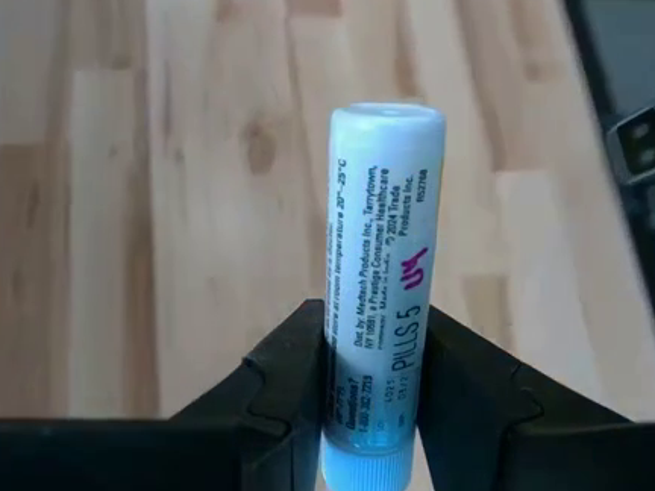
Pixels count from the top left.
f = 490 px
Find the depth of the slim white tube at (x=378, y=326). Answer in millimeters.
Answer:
82
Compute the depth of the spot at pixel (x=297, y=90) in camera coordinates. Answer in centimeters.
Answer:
32.2
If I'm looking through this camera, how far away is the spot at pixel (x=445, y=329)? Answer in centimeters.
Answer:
8.8
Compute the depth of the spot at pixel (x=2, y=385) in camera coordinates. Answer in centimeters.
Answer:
24.6
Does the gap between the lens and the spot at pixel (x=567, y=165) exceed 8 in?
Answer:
Yes.
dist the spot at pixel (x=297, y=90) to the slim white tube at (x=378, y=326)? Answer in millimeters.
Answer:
268
